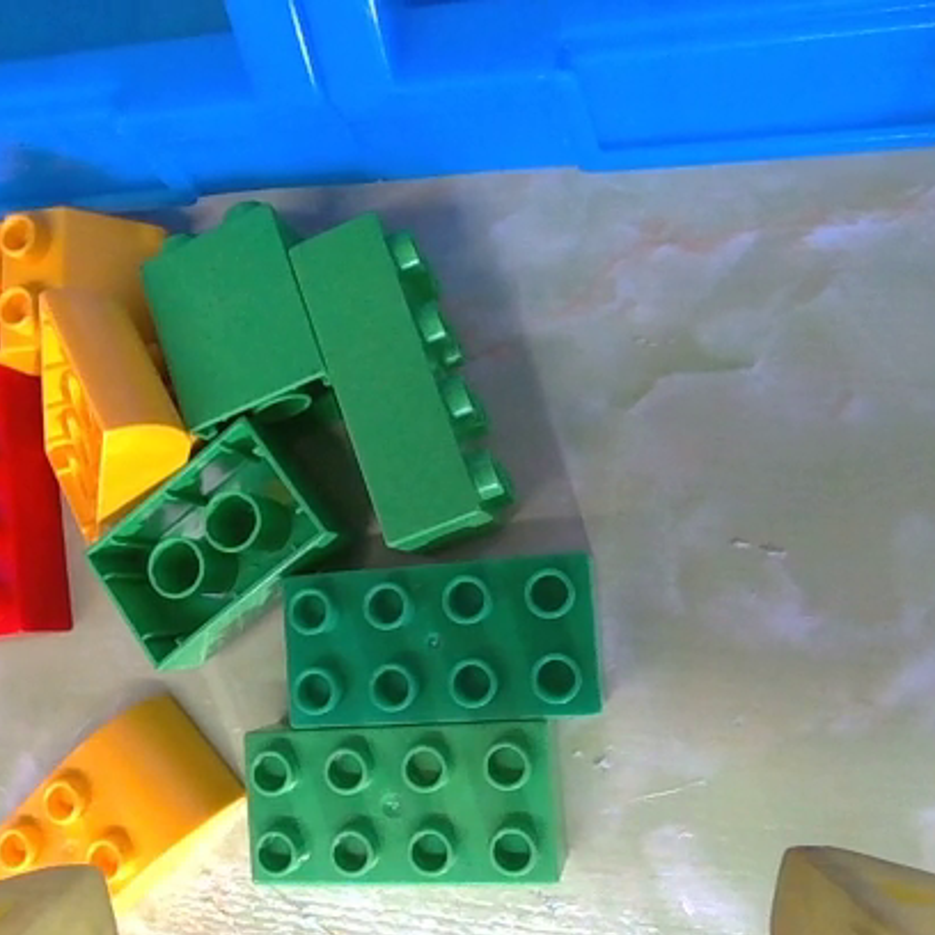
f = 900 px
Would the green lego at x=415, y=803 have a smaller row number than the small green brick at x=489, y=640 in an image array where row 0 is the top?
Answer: no
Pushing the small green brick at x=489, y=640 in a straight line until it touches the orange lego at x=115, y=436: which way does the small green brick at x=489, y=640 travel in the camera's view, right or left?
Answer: left
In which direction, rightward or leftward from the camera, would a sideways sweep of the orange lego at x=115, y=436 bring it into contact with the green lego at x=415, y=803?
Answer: rightward
